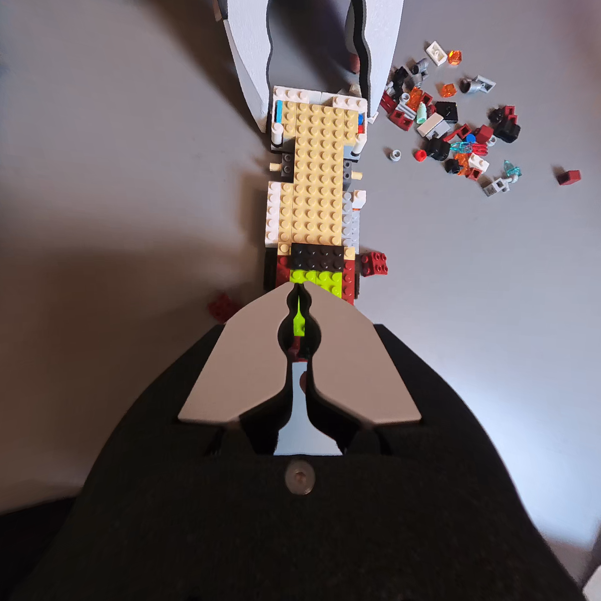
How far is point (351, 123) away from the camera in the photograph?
0.17 metres

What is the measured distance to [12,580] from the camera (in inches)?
4.93

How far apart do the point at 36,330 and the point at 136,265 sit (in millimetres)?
69

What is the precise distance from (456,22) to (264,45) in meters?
0.18

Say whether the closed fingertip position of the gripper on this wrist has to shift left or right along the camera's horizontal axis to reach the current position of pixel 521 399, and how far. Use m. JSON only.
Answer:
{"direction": "right", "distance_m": 0.163}

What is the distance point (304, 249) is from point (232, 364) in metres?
0.09

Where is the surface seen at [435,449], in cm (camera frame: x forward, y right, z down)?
(5.8, 3.1, 3.4)

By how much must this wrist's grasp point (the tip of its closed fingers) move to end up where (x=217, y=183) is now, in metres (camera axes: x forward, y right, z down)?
(0.032, -0.058, -0.073)

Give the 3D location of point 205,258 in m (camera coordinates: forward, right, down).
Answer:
(0.170, -0.064, -0.028)

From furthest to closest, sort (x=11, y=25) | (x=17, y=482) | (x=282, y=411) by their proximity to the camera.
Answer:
(x=11, y=25), (x=17, y=482), (x=282, y=411)

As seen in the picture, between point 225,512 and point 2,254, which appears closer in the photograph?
point 225,512

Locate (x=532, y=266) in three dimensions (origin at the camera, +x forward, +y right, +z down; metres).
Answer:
(0.197, 0.181, -0.026)

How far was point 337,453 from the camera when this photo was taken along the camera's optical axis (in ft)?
0.55

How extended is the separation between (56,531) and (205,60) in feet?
1.01

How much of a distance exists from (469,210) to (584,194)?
0.11 meters

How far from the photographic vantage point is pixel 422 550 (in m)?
0.04

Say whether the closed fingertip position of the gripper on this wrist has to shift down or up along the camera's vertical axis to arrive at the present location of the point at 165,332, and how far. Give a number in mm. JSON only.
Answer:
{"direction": "down", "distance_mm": 29}

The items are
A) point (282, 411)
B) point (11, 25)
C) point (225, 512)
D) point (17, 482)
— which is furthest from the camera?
point (11, 25)

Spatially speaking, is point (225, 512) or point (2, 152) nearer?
point (225, 512)

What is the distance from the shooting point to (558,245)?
0.660 feet

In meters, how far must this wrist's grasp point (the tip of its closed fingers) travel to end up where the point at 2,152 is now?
0.21

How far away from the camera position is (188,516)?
0.04 meters

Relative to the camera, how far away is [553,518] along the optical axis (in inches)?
7.09

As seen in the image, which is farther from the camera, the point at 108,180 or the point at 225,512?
the point at 108,180

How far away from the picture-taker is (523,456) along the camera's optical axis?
0.597 ft

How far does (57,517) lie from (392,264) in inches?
9.96

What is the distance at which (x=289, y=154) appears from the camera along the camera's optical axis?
0.596 ft
